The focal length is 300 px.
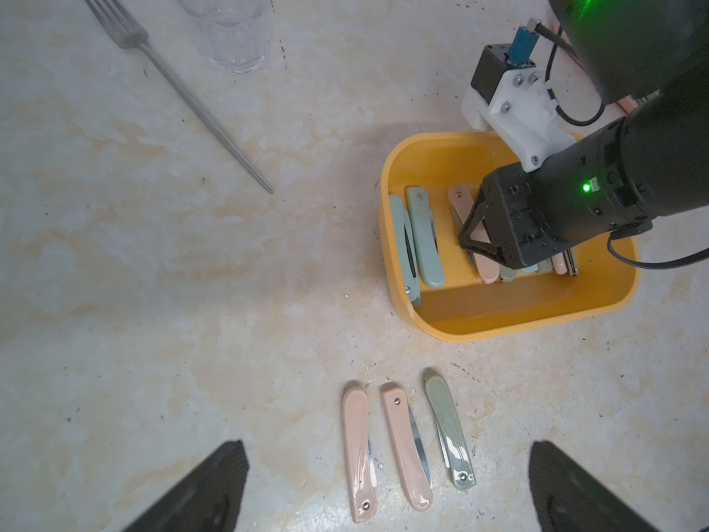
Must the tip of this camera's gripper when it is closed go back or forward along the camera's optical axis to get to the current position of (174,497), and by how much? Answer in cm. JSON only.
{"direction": "back", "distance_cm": 2.4}

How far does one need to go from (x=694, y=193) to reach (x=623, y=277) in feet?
0.579

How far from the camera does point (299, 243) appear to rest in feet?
0.915

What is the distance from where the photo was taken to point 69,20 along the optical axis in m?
0.283

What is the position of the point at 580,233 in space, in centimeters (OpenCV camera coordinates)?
(14.3, -1.9, 17.9)

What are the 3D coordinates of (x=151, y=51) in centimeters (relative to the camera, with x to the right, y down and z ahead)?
(-18.2, -18.1, 28.6)

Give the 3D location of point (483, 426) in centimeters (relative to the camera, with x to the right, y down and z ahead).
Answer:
(12.3, 14.3, 27.1)

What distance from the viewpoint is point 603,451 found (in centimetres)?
28.9

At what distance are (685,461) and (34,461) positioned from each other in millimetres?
608

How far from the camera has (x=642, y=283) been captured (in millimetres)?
339

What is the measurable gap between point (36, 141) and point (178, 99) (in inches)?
4.37

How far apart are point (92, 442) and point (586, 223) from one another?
364 millimetres

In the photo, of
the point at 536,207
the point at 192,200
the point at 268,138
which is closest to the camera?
the point at 536,207

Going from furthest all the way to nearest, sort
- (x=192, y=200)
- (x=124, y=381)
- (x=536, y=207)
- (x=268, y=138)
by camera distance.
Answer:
1. (x=268, y=138)
2. (x=192, y=200)
3. (x=124, y=381)
4. (x=536, y=207)

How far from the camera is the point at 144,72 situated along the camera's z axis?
11.24 inches

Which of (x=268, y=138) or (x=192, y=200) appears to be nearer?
(x=192, y=200)

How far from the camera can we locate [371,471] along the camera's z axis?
247mm

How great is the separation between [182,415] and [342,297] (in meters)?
0.153

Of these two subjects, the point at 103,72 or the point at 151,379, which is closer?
the point at 151,379

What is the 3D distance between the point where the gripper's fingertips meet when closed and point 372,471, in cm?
18.9

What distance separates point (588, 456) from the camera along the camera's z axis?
0.284 meters

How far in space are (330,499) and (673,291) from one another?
0.459 m

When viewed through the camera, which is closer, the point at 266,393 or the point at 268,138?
the point at 266,393

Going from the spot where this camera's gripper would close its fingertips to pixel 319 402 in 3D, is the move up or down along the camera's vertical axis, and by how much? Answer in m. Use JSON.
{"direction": "down", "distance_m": 0.057}

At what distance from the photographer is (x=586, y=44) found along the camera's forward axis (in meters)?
0.117

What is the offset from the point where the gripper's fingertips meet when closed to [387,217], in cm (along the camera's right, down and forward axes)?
(2.0, -8.8, 13.7)

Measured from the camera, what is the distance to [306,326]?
26.6 centimetres
